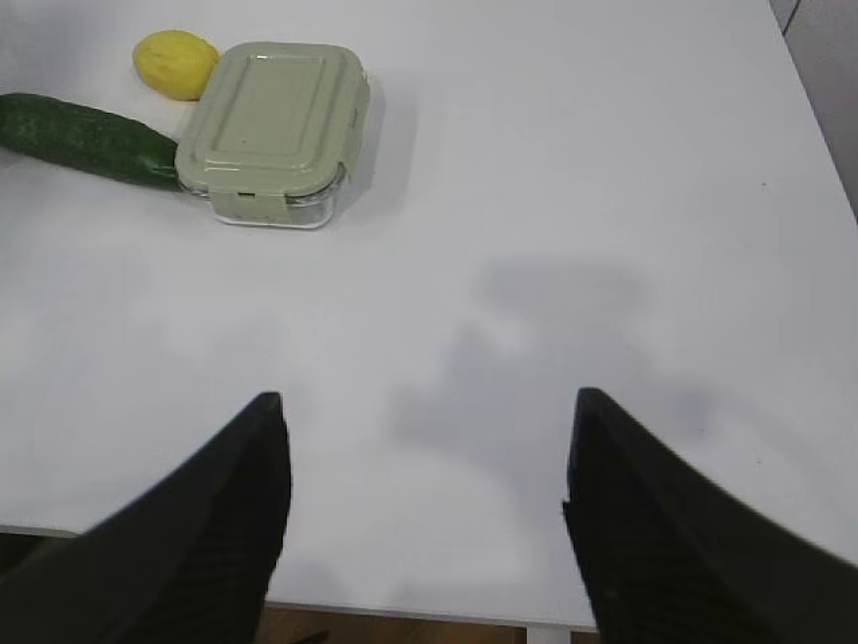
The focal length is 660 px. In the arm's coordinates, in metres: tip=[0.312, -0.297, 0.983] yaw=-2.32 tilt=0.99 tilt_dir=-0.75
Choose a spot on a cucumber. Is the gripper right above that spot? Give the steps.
Cucumber: pixel (78, 137)
Going straight down, the gripper lands at: (422, 606)
Offset right in the image ≈ -0.224 m
Offset up in the image ≈ 0.288 m
Image right, in the arm's axes = (cos(yaw), sin(yaw)) = (cos(-2.32), sin(-2.32)) = (-0.681, -0.732)
Image up, in the arm's axes = (-sin(yaw), cos(yaw)) = (0.732, -0.681)
Move = offset right × image right + offset up × image up = -0.224 × (-0.681, -0.732) + 0.288 × (0.732, -0.681) = (0.363, -0.032) m
New position = tip + move = (0.312, -0.297) + (0.363, -0.032) = (0.675, -0.329) m
Distance to move = √(0.363² + (-0.032)²) = 0.364 m
Lined up (within 0.02 m)? 0.364 ≥ 0.02, so no
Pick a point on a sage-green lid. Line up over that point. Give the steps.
Sage-green lid: pixel (275, 126)
Going straight down, the gripper lands at: (422, 606)
Offset right in the image ≈ -0.087 m
Offset up in the image ≈ 0.268 m
Image right, in the arm's axes = (cos(yaw), sin(yaw)) = (cos(-2.32), sin(-2.32)) = (-0.681, -0.732)
Image up, in the arm's axes = (-sin(yaw), cos(yaw)) = (0.732, -0.681)
Move = offset right × image right + offset up × image up = -0.087 × (-0.681, -0.732) + 0.268 × (0.732, -0.681) = (0.255, -0.119) m
New position = tip + move = (0.312, -0.297) + (0.255, -0.119) = (0.567, -0.416) m
Distance to move = √(0.255² + (-0.119)²) = 0.281 m
Lined up before moving (within 0.02 m)? 0.281 ≥ 0.02, so no
